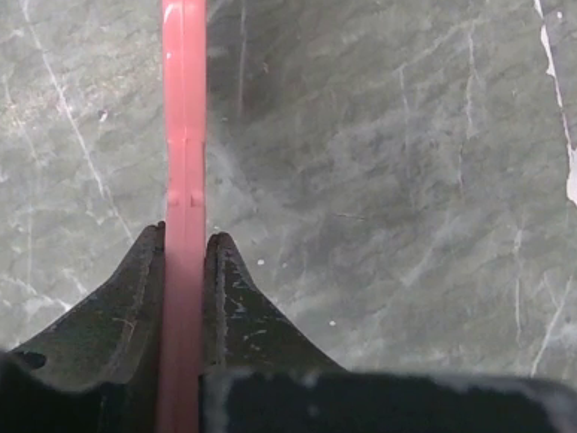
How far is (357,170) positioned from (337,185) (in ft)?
0.037

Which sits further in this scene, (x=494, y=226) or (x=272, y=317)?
(x=494, y=226)

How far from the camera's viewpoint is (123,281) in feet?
0.352

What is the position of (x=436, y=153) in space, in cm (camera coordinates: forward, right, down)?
(30.1, 6.7, -2.9)

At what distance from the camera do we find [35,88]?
0.283 metres

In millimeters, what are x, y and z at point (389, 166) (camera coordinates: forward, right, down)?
(301, 46, -23)

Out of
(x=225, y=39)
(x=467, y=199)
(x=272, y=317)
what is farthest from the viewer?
(x=467, y=199)

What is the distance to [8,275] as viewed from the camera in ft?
0.972

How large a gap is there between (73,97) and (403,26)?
0.503 feet

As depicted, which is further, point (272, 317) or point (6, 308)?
point (6, 308)

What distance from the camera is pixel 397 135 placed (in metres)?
0.299

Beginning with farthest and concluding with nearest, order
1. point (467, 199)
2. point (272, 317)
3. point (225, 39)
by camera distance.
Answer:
point (467, 199)
point (225, 39)
point (272, 317)

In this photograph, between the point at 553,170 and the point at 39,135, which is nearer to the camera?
the point at 39,135

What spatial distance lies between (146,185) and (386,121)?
0.374 ft

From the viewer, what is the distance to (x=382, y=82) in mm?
294

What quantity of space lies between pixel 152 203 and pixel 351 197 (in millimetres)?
92

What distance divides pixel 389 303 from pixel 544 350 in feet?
0.251

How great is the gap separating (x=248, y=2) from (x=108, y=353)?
0.234 m

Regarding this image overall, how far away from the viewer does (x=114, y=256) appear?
11.75 inches

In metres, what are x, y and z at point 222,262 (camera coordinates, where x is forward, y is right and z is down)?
(0.119, -0.012, 0.008)

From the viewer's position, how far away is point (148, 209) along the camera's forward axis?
11.66 inches

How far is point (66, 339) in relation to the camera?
3.24 inches

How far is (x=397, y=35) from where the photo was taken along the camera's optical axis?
291mm
